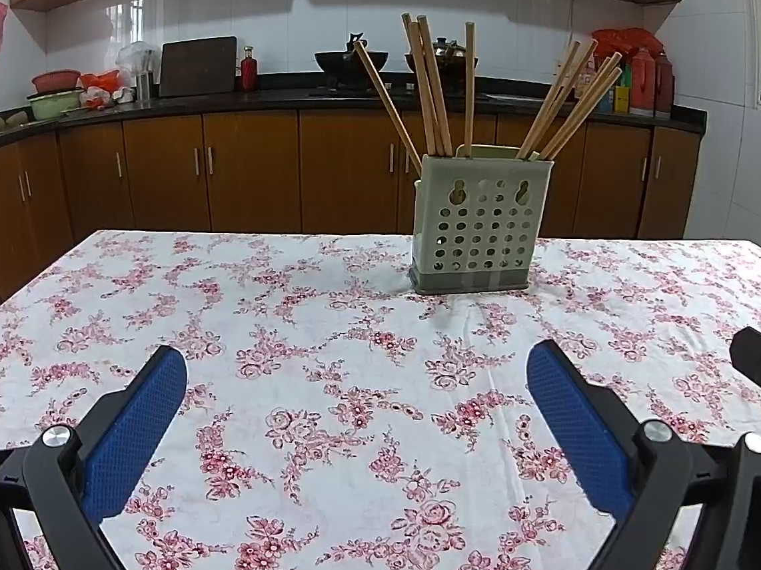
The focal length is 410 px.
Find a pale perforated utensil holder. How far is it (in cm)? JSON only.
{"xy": [478, 212], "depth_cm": 37.7}
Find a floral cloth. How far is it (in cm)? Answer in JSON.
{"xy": [360, 483], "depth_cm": 19.8}
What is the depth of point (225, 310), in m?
0.36
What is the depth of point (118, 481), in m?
0.07
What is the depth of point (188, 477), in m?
0.19
